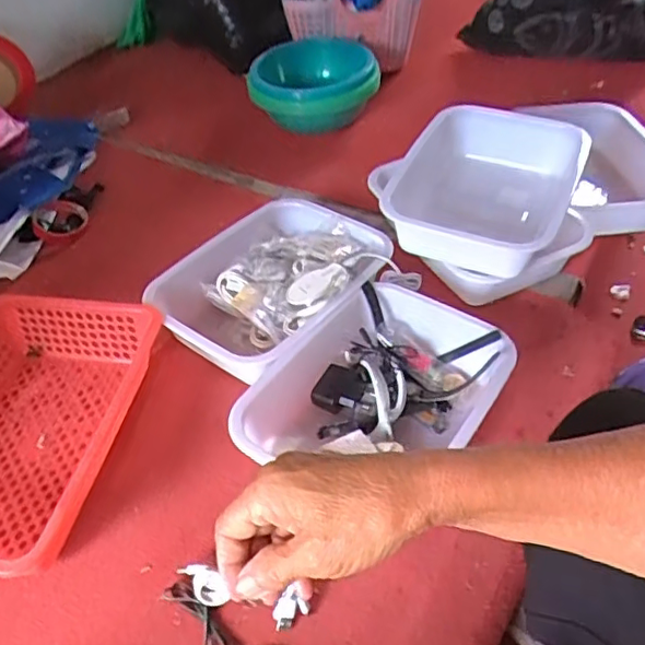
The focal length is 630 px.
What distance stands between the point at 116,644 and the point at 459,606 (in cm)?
31.0

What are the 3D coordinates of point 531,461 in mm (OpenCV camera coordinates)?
(104, 70, 316)

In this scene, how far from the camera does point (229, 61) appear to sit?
4.533 ft

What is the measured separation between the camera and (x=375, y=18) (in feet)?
3.906

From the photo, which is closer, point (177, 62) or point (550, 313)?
point (550, 313)

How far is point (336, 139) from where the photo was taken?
1.172 m

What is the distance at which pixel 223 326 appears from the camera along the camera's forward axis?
0.819 metres

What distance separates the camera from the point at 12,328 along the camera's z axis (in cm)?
78.8

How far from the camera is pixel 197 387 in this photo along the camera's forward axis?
760mm

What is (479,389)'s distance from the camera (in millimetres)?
729

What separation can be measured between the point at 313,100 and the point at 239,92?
304mm

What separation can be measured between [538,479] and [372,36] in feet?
3.633

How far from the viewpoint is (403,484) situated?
0.992ft

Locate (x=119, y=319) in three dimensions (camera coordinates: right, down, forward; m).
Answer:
(-0.242, -0.003, 0.757)

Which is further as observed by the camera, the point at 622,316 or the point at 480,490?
the point at 622,316

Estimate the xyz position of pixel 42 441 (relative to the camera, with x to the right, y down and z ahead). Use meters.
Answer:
(-0.314, 0.133, 0.710)

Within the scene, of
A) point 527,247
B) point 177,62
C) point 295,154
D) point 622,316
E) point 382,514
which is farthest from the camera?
point 177,62

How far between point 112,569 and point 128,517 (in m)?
0.055

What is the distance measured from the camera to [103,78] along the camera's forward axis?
140.1 centimetres

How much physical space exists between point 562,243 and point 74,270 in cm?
70.5

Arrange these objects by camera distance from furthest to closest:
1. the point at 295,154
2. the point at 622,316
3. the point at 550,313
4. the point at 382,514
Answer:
the point at 295,154
the point at 622,316
the point at 550,313
the point at 382,514

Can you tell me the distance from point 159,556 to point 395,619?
23.2cm

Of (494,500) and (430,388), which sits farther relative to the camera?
(430,388)
